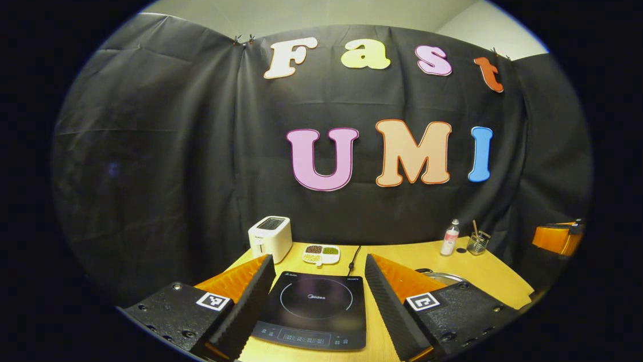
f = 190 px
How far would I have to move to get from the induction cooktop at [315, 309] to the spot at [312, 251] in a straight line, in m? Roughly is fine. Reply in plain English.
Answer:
In the real scene, the induction cooktop at [315, 309] and the spot at [312, 251] are separated by 0.38 meters, point to point.
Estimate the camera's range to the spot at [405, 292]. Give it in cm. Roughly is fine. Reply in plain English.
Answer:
The camera sees the spot at [405, 292] at a depth of 8 centimeters.
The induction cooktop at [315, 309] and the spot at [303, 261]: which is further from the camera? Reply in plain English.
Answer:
Comparing the spot at [303, 261] and the induction cooktop at [315, 309], the more distant object is the spot at [303, 261].
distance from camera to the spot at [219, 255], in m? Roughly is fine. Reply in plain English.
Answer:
The depth of the spot at [219, 255] is 0.72 meters.
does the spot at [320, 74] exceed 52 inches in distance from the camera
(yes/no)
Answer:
No.
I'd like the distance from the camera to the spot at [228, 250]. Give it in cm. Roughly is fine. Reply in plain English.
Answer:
The spot at [228, 250] is at a depth of 78 centimeters.
